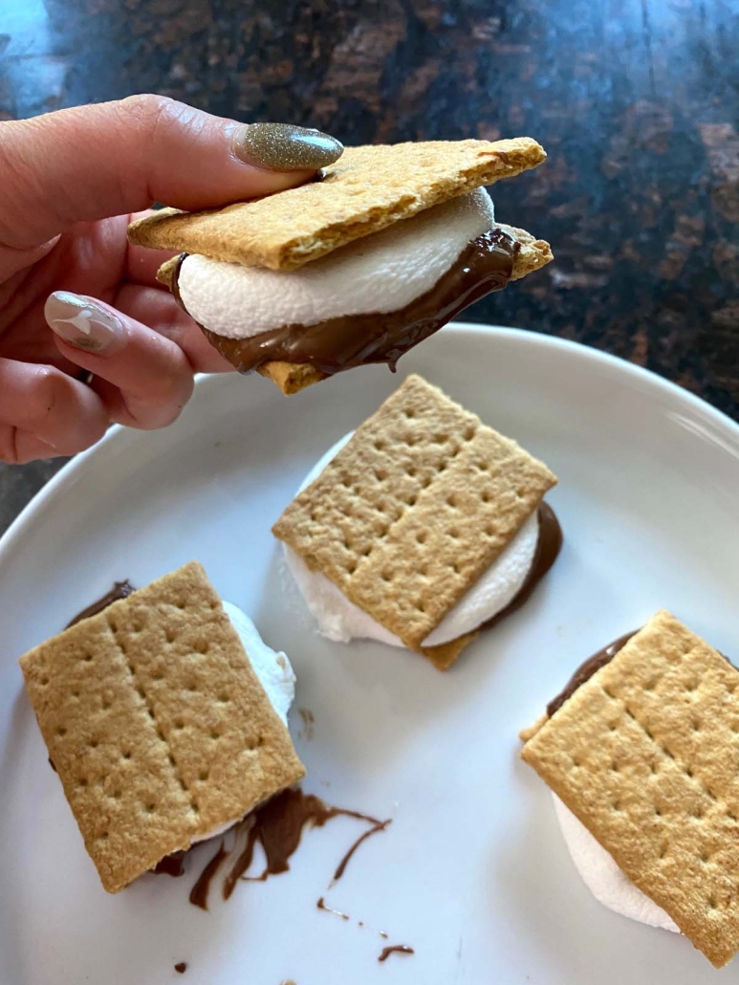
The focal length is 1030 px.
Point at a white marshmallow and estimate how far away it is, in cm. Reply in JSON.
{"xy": [337, 273], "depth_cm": 17.6}
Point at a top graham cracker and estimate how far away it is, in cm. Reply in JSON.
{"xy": [341, 202], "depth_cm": 17.1}
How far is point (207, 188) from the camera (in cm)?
20.2
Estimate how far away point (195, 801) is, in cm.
23.8
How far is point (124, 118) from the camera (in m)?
0.208
